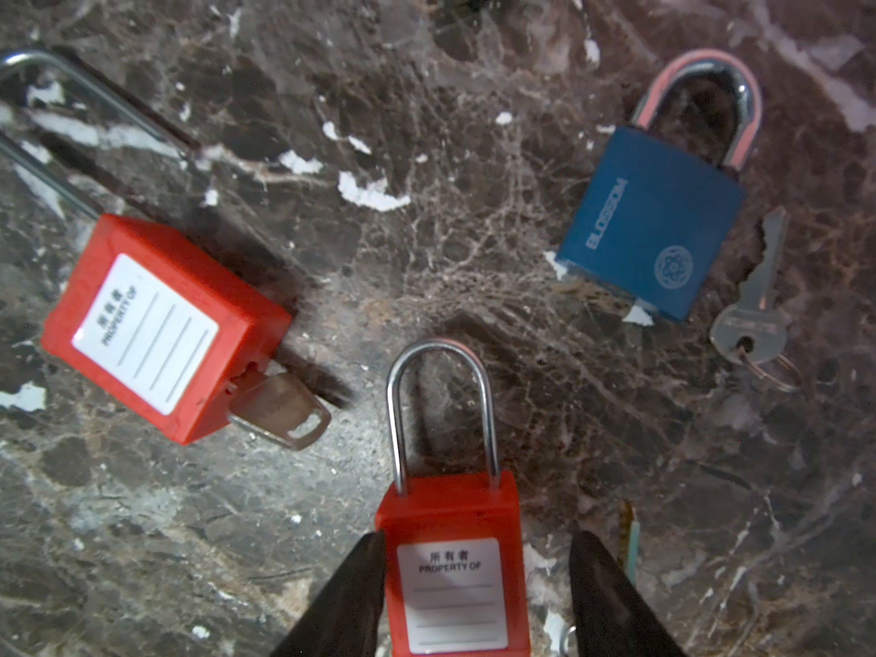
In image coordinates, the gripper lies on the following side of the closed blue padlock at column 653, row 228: left.
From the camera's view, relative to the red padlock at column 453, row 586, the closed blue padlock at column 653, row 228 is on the right.
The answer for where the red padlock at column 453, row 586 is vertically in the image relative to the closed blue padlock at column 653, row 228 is down.
